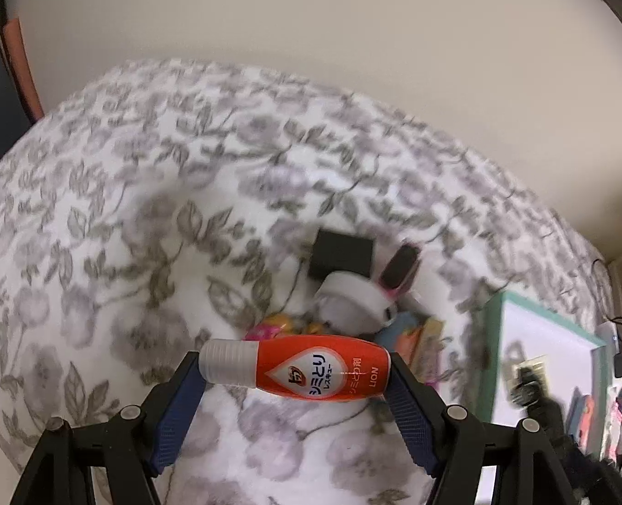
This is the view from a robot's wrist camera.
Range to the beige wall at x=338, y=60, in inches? About 15.9 in.
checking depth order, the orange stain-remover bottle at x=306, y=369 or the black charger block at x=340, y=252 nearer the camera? Should be the orange stain-remover bottle.
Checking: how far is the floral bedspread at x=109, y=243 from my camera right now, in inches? 8.8 in or so.
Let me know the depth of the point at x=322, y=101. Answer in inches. 15.6 in or so.
